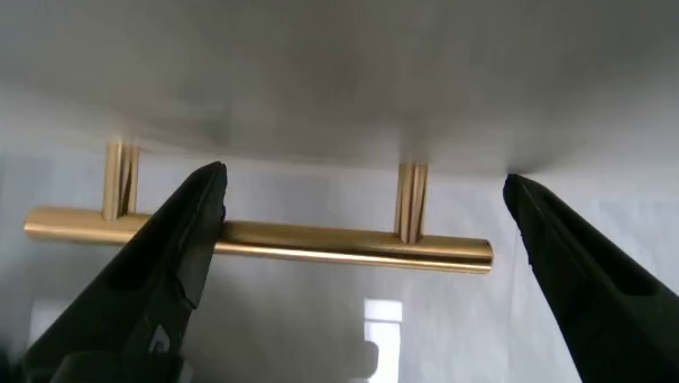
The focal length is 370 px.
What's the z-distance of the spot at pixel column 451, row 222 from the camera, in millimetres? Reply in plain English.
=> Judging by eye, the spot at pixel column 451, row 222 is 499mm from the camera.
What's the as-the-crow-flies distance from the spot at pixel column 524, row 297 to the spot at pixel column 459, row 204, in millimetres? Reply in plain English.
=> As the crow flies, the spot at pixel column 524, row 297 to the spot at pixel column 459, row 204 is 165mm.
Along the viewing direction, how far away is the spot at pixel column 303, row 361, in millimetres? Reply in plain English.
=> The camera depth at the spot at pixel column 303, row 361 is 535mm.
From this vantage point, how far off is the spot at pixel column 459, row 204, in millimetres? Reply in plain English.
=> The camera sees the spot at pixel column 459, row 204 at a depth of 501mm.
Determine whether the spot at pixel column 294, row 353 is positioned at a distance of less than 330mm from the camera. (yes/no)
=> no
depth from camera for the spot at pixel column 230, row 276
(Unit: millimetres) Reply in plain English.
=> The z-distance from the camera to the spot at pixel column 230, row 276 is 519mm.
